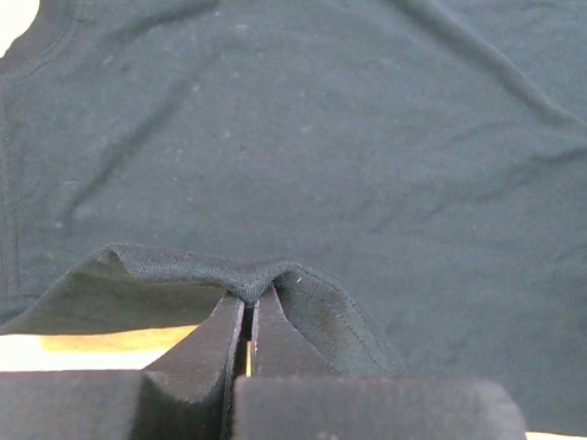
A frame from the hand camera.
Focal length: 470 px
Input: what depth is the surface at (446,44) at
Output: About 37.5 centimetres.
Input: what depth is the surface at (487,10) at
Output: About 40.0 centimetres.
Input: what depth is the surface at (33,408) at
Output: About 3.1 centimetres.
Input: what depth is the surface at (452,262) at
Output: About 31.2 centimetres.
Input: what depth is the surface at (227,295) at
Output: About 12.8 centimetres.
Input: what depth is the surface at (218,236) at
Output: About 28.1 centimetres.
